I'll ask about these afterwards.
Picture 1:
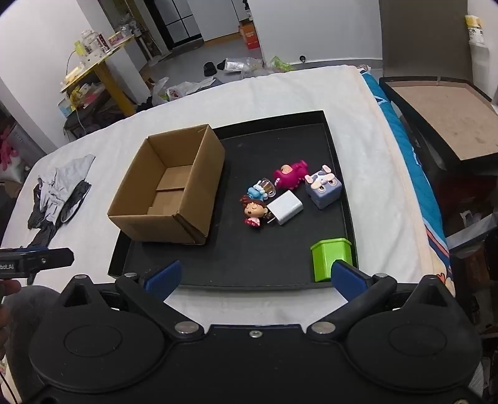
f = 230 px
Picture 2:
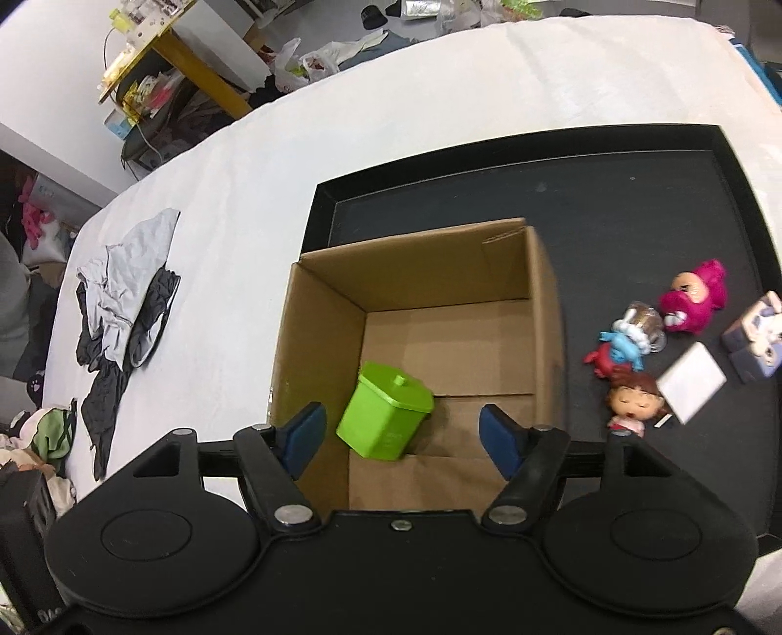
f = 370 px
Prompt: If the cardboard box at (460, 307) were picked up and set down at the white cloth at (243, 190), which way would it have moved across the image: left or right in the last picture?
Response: left

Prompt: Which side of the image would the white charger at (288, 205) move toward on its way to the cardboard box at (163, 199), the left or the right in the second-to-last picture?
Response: left

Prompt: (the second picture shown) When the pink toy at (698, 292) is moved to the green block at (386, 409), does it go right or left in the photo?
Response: left

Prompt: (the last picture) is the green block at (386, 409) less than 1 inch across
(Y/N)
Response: N

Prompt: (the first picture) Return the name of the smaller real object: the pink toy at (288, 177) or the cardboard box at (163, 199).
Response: the pink toy

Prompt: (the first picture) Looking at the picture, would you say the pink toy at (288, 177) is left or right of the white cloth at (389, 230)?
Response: left

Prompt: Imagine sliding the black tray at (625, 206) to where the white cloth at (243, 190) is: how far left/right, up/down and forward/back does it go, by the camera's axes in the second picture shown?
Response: left by 16.7 inches / up by 4.0 inches / forward by 9.2 inches

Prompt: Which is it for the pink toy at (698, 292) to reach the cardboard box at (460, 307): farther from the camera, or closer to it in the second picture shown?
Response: farther

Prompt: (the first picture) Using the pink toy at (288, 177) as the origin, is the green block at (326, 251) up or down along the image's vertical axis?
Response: down

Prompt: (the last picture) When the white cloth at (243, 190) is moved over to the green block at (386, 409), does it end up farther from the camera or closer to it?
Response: closer

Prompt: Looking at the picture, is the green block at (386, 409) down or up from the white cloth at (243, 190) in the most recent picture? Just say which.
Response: down

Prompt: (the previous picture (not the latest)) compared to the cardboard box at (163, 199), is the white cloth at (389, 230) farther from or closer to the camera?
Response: closer

